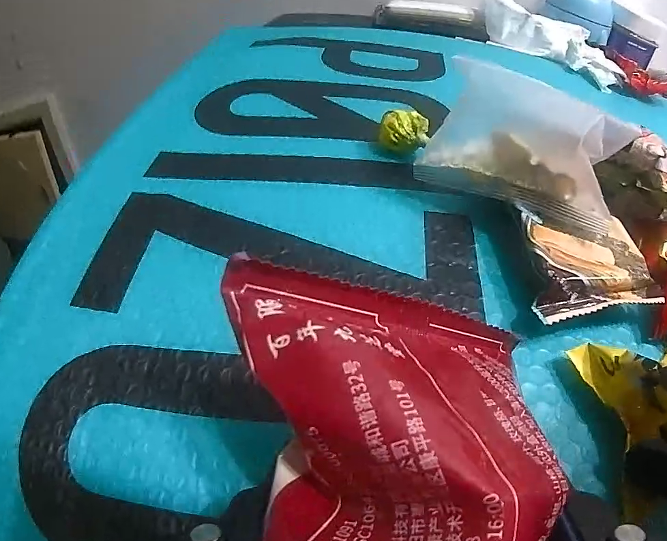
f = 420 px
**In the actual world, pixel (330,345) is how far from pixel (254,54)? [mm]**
Best guess: 331 millimeters.

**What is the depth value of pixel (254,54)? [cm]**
Its depth is about 33.1 centimeters.

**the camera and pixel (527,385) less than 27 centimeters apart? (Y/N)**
Y

